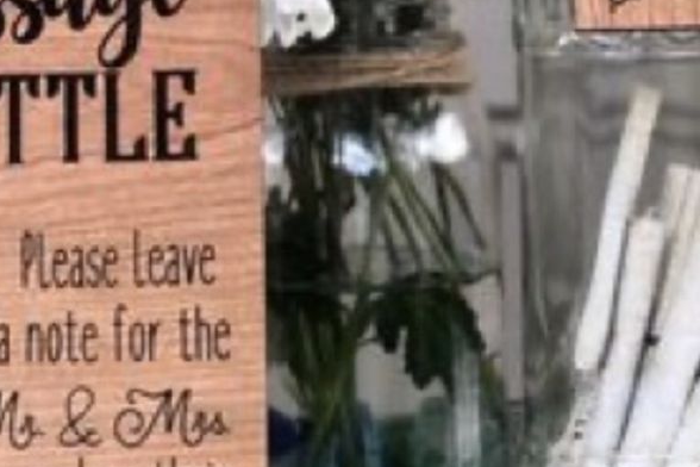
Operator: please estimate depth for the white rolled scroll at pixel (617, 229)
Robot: 92.9 centimetres.
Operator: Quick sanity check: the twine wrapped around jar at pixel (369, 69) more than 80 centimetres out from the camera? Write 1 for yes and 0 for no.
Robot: 1
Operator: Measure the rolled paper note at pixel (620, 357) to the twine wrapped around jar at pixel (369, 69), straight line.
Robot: 14.6 centimetres.
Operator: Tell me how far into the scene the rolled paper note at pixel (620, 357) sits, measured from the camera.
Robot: 91.5 centimetres.
